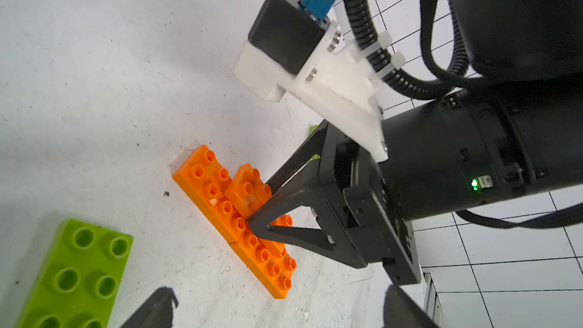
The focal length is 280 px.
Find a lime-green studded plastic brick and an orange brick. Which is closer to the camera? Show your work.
Lime-green studded plastic brick: pixel (63, 319), depth ≈ 11.0 cm
Orange brick: pixel (200, 177), depth ≈ 18.3 cm
Comparison: 11.0 < 18.3
Closer to the camera: lime-green studded plastic brick
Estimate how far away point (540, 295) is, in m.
0.51
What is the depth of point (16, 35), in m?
0.14
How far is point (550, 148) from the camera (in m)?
0.12
